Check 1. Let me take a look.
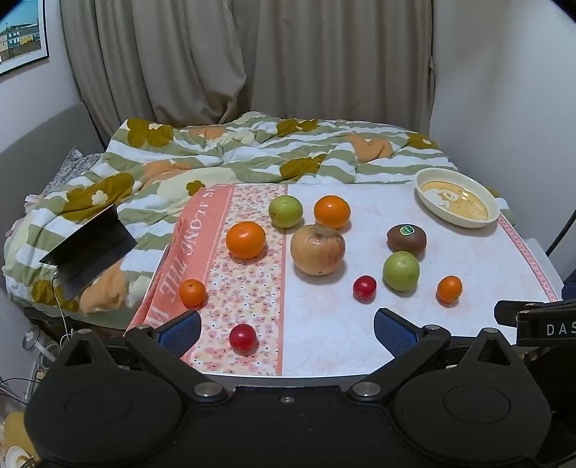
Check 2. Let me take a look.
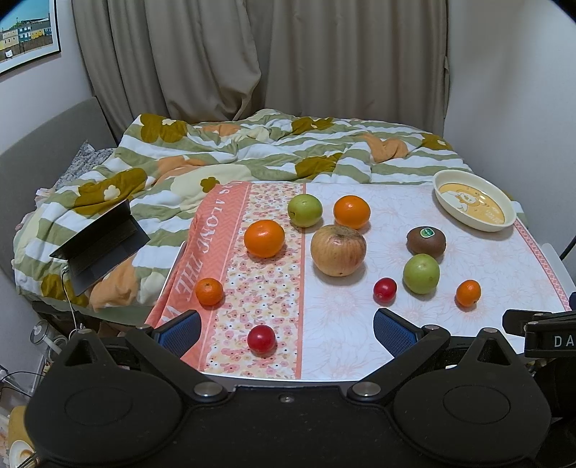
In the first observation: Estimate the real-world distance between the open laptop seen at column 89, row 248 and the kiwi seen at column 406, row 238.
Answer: 888 mm
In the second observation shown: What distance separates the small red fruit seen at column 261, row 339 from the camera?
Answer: 276 mm
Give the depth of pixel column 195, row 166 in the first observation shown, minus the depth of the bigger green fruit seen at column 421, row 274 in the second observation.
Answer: 683 mm
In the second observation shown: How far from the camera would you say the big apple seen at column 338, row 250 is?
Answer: 319 mm
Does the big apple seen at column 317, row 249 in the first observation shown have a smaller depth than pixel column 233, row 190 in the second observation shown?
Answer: yes
